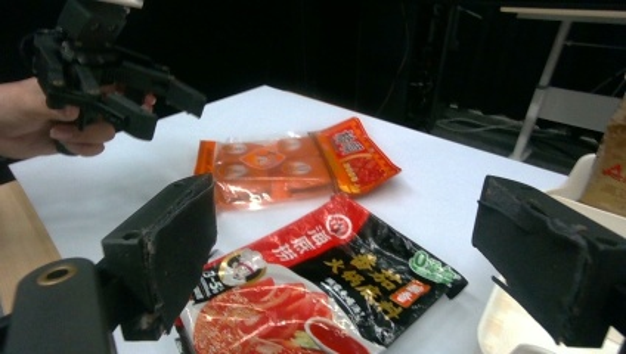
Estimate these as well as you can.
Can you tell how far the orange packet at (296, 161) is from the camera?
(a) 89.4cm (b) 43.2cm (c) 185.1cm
b

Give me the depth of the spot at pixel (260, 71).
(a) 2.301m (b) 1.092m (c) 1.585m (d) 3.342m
c

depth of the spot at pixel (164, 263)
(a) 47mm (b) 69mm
b

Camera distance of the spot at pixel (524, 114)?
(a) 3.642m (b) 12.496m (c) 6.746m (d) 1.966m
d

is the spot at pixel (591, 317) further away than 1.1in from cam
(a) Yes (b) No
a

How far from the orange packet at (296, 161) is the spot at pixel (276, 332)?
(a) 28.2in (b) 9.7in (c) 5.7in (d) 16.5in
b

